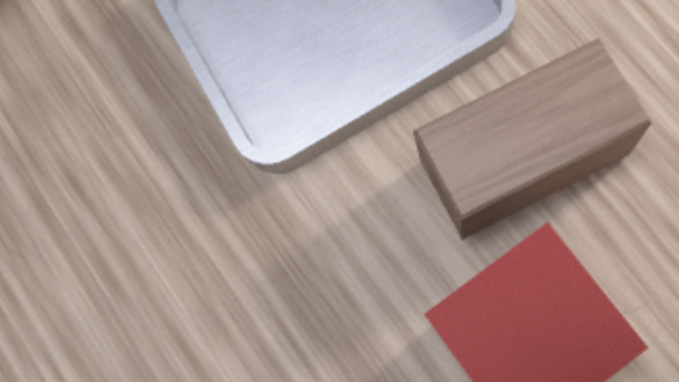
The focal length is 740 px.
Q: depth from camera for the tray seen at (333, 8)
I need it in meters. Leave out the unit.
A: 0.304
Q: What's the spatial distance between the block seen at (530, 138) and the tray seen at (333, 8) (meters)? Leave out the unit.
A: 0.108
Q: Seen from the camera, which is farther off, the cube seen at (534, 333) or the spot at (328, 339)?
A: spot at (328, 339)
